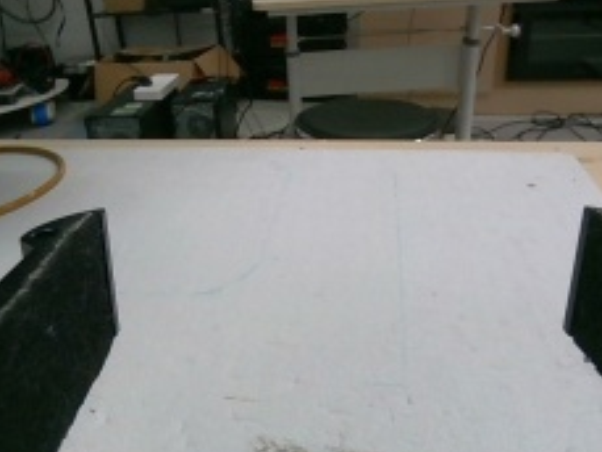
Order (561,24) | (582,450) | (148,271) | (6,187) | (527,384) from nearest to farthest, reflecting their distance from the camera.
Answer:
1. (582,450)
2. (527,384)
3. (148,271)
4. (6,187)
5. (561,24)

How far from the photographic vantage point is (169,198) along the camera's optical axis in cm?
37.0

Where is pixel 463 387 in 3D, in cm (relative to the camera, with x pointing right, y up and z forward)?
(5.9, -5.9, 21.1)

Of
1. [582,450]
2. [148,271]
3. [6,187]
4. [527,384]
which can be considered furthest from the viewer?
[6,187]

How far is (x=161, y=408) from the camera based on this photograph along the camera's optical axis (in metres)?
0.206

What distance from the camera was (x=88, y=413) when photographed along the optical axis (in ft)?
0.671

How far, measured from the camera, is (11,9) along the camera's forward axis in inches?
121.85

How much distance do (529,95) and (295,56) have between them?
1.216 meters

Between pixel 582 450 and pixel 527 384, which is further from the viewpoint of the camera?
pixel 527 384

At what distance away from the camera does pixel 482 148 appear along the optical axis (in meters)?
0.429

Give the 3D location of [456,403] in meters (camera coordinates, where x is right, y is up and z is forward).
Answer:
(0.054, -0.063, 0.204)

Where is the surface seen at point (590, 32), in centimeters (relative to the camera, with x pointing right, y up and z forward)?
(121.1, 81.2, 241.6)

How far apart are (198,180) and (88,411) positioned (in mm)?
214

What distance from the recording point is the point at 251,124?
2559 millimetres

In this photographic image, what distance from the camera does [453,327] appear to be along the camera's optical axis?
24.1 cm

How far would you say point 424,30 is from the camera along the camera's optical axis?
232.7cm

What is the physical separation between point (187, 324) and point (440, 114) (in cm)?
121.6

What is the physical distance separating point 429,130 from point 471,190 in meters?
0.868

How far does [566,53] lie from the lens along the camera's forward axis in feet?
8.081

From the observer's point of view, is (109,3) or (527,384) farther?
(109,3)

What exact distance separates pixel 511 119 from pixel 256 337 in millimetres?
2494

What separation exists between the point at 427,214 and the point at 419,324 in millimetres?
105

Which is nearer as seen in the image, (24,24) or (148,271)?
(148,271)
